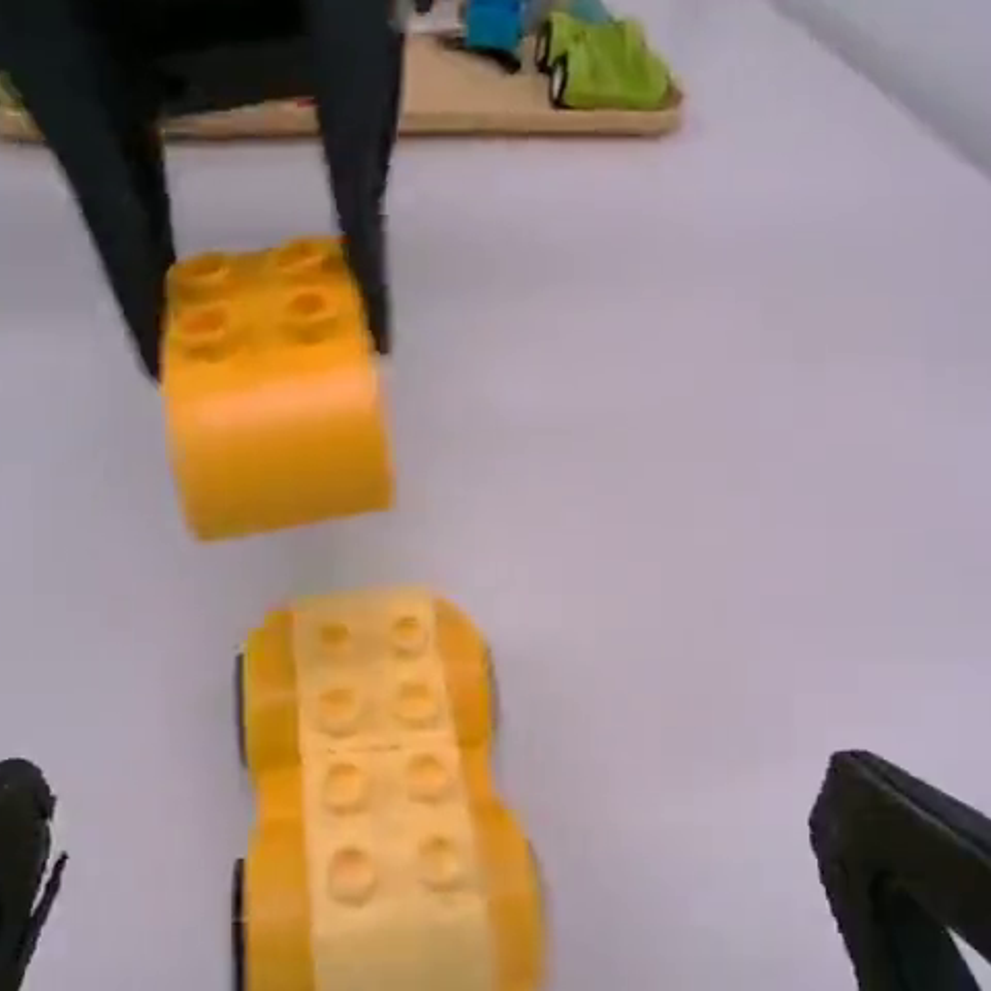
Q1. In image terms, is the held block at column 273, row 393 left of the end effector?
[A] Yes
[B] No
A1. A

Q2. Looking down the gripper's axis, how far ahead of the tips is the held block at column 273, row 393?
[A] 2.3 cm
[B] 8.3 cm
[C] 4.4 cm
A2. C

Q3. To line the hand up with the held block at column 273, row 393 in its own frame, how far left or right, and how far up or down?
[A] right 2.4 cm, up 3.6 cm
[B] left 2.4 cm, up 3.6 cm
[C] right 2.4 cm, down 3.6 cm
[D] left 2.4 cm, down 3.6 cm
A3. B

